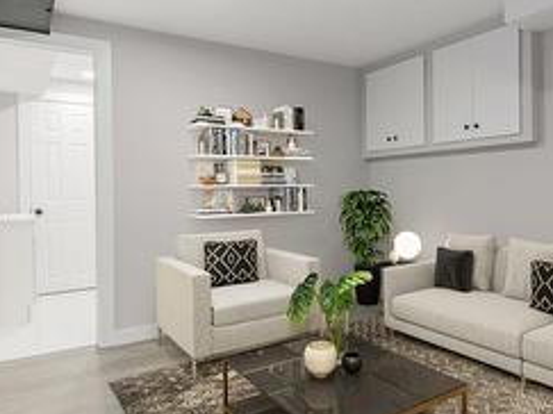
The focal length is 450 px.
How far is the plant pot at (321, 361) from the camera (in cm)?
214.5
